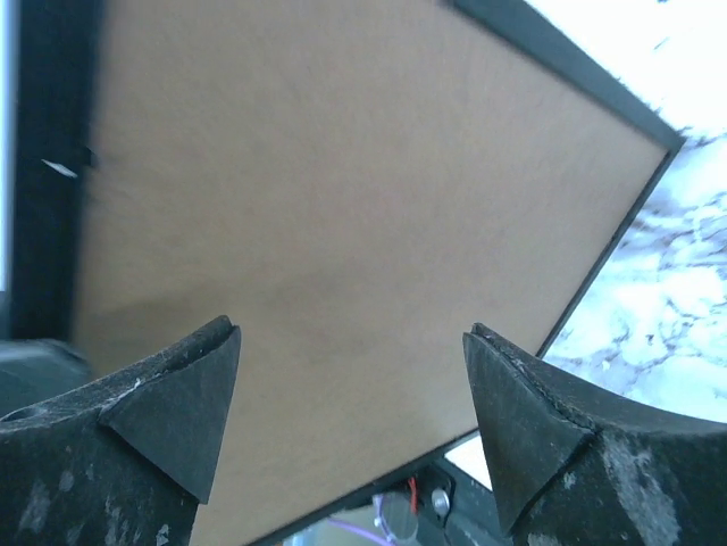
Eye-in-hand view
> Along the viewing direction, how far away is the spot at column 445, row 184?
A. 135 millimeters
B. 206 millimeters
B
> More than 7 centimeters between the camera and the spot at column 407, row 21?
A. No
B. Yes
B
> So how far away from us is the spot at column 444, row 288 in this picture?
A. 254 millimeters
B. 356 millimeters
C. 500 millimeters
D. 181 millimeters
A
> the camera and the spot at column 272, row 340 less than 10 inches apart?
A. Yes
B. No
A
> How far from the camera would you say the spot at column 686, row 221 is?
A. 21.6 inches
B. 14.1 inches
B
